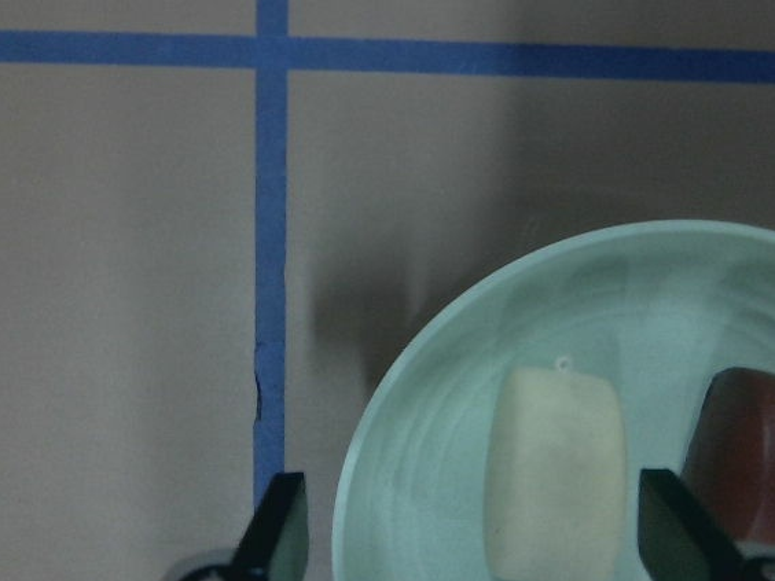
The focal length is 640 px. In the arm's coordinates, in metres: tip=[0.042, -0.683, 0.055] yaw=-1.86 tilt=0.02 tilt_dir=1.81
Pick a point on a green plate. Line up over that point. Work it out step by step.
Green plate: at (656, 305)
Going straight down, the gripper lands at: (461, 428)
Error right in the image ≈ 0.061 m
Error up in the image ≈ 0.040 m
Image right, in the arm's axes = (cos(yaw), sin(yaw)) = (cos(-1.86), sin(-1.86)) = (-0.285, -0.958)
Image up, in the arm's axes = (-sin(yaw), cos(yaw)) = (0.958, -0.285)
Move = error right × image right + error up × image up = 0.061 × (-0.285, -0.958) + 0.040 × (0.958, -0.285) = (0.021, -0.070) m
Goal = tip + move = (0.042, -0.683) + (0.021, -0.070) = (0.063, -0.753) m
Distance to move = √(0.021² + (-0.070)²) = 0.073 m
Lined up before moving (within 0.02 m)? 0.073 ≥ 0.02, so no
